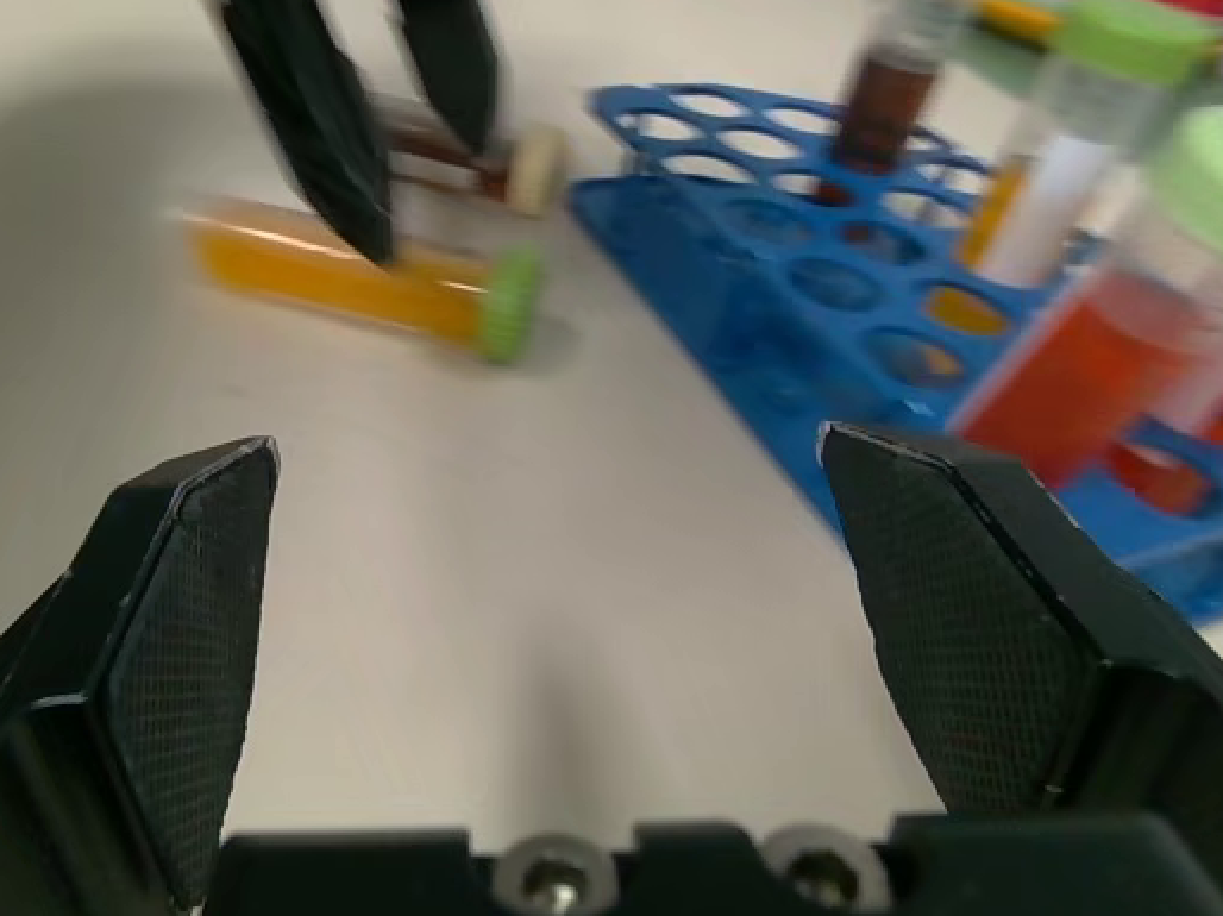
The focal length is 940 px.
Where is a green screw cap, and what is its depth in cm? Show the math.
Position in the image: (517, 277)
Edge pixels: (495, 362), (524, 247)
Span in the image = sqrt((524 - 495)**2 + (362 - 247)**2) = 119 px
Real span ~ 3.5 cm
Depth = focal length * real span / span in the image = 940 * 3.5 / 119 = 27.6 cm
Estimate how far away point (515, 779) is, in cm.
17.8
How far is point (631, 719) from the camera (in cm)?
19.1
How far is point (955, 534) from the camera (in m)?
0.076
